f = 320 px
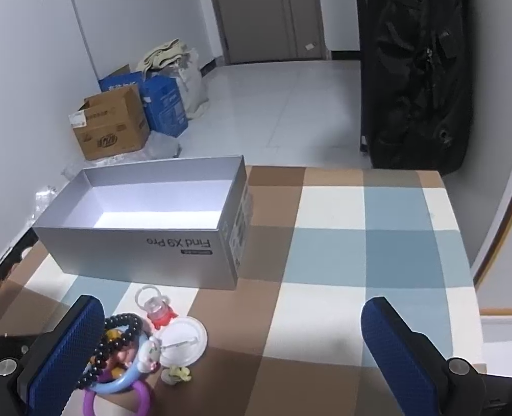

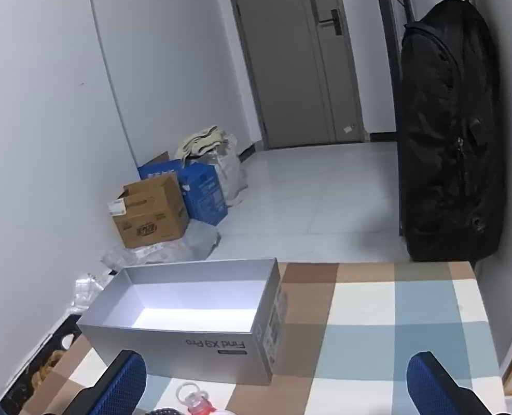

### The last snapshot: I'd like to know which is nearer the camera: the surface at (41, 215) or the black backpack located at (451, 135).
black backpack located at (451, 135)

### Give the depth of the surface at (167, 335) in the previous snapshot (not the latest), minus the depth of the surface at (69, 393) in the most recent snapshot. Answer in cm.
-4.2

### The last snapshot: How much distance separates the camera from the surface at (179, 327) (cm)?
31.2

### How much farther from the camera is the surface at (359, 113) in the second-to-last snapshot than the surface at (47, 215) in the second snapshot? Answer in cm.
43.4

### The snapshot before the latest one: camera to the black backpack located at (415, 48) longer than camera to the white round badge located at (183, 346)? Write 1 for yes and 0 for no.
1

